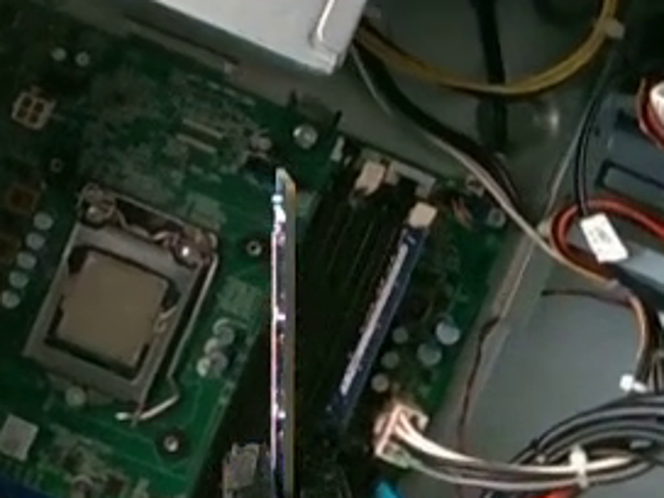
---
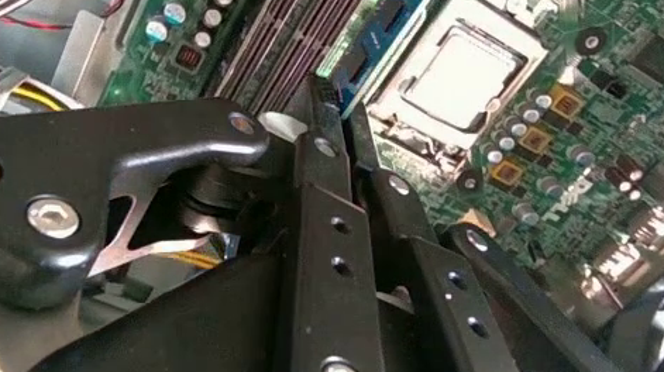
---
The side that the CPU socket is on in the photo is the right.
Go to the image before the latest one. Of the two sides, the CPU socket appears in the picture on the left.
